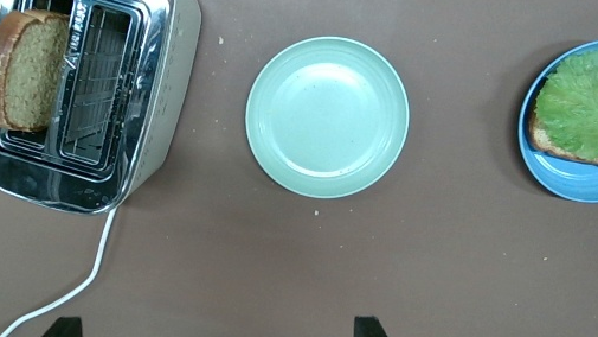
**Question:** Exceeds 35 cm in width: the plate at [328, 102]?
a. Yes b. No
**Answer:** b

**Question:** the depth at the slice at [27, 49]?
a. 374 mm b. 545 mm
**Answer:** a

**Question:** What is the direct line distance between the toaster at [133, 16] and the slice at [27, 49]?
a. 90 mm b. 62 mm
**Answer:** a

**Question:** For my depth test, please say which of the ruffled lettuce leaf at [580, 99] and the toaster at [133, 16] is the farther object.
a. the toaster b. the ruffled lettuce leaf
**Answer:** b

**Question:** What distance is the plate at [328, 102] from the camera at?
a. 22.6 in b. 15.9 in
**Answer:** a

